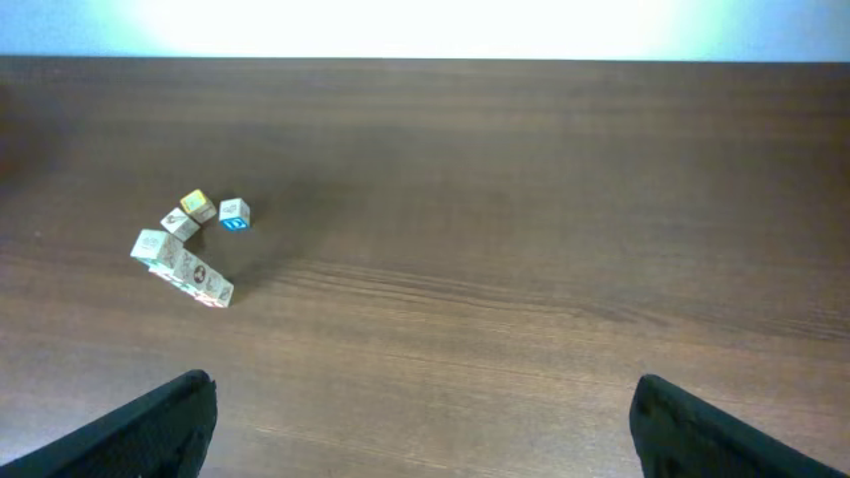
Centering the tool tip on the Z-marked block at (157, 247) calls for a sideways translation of 26.5 centimeters left.
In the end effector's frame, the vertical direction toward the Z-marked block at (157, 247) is down.
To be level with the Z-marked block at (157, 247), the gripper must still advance 31.0 centimeters.
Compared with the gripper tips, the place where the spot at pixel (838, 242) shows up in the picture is higher.
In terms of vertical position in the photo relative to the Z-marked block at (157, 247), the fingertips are further down.
